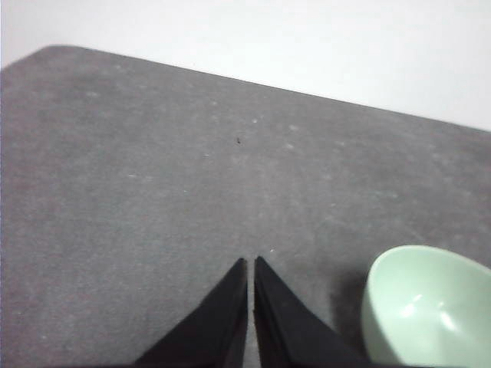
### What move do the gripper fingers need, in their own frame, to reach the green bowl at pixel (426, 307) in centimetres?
Right 14 centimetres, then down 12 centimetres, then forward 13 centimetres.

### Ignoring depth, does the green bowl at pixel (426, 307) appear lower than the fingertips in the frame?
Yes.

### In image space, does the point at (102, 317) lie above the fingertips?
No.

